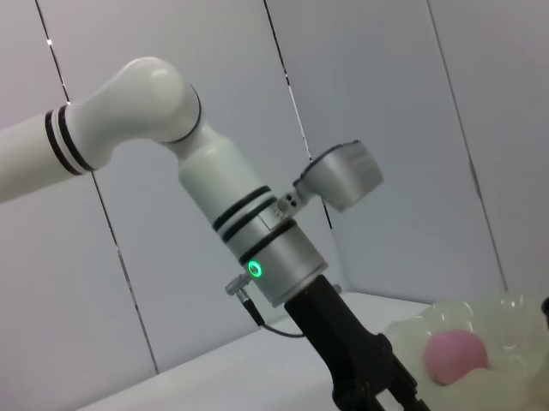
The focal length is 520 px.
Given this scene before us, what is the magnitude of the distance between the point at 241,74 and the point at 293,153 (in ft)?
0.598

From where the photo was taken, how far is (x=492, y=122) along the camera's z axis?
63.8 centimetres

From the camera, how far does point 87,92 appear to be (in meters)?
0.890

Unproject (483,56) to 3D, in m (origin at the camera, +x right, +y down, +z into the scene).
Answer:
(0.241, -0.179, 0.621)

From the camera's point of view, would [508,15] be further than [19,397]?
No

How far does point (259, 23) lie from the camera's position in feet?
3.320

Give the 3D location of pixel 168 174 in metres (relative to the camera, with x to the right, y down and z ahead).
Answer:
(-0.202, -0.059, 0.940)

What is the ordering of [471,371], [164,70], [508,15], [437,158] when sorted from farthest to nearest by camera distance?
[437,158]
[508,15]
[471,371]
[164,70]

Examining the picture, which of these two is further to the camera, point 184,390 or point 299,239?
point 184,390

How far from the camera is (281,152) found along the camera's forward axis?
3.362 feet

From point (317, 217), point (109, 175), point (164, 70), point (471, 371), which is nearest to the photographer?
point (164, 70)

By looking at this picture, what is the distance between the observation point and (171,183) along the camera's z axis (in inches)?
37.07

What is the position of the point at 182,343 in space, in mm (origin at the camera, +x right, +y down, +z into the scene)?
(-176, 246, 935)

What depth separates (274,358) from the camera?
0.805m

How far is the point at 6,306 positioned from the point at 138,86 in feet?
1.958

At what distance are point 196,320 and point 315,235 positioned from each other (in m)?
0.285

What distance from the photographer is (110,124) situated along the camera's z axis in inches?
16.57

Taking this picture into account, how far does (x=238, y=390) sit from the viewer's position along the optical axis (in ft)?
2.383

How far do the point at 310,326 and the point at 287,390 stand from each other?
0.286 metres

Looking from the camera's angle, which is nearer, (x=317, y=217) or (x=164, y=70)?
(x=164, y=70)

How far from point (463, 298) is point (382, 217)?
19.4 cm

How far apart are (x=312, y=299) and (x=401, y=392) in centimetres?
10.9

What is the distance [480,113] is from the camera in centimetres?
65.0
